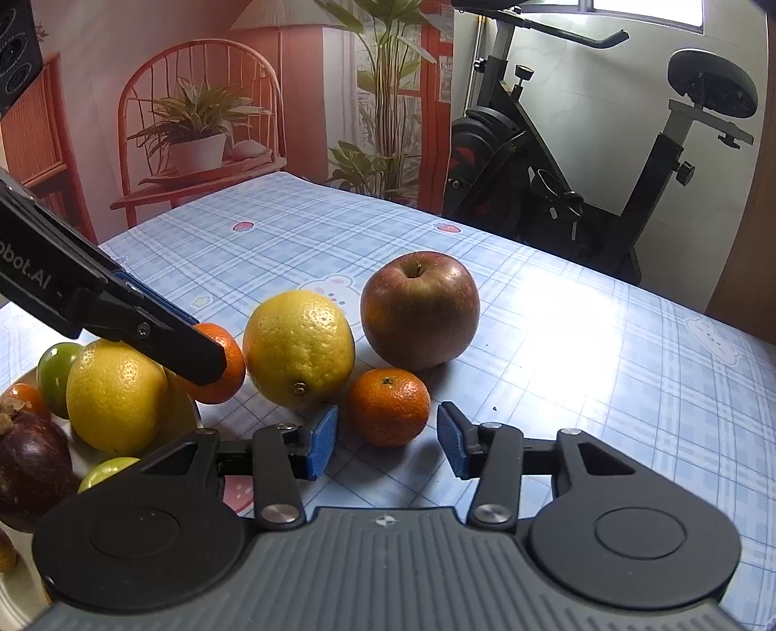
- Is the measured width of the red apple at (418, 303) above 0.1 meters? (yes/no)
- no
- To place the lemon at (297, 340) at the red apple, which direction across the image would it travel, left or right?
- right
